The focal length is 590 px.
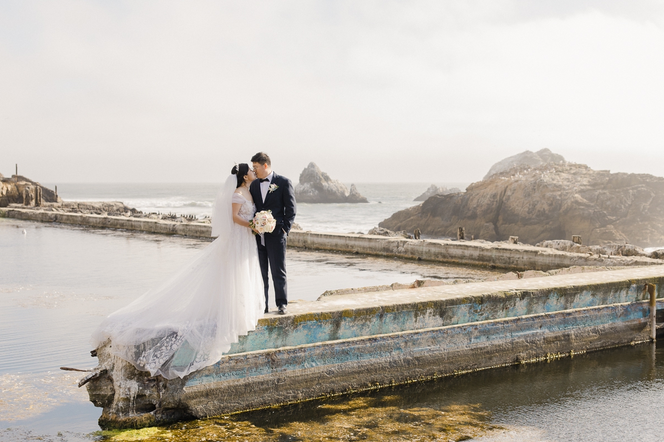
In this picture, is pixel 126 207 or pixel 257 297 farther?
pixel 126 207

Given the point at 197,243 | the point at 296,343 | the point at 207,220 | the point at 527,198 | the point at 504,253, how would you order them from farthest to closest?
the point at 527,198 → the point at 207,220 → the point at 197,243 → the point at 504,253 → the point at 296,343

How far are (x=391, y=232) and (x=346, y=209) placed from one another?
57.8 m

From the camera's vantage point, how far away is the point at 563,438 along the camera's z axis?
4617 mm

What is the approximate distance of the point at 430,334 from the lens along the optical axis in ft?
19.5

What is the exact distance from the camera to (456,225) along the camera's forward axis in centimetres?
4164

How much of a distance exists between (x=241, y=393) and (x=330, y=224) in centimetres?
4684

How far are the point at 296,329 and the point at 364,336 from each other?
0.75 metres

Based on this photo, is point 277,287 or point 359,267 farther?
point 359,267

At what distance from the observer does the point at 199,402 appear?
481 centimetres

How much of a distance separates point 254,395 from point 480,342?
258 centimetres

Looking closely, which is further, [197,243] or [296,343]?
[197,243]

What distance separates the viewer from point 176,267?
13.8 meters

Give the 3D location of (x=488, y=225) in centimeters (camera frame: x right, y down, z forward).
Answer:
(1076, 29, 4054)

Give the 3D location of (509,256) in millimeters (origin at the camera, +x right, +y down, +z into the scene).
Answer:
(4193, 834, 13913)

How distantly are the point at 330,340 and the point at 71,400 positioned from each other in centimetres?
239

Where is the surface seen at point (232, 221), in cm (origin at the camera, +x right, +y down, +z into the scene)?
(-84, 1, 500)

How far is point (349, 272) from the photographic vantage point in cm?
1335

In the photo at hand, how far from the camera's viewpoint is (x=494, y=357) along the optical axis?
6388 millimetres

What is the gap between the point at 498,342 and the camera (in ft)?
21.1

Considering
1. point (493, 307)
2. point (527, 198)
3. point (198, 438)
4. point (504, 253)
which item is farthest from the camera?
point (527, 198)

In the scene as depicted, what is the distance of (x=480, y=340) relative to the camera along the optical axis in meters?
6.31

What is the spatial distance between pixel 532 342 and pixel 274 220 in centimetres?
349
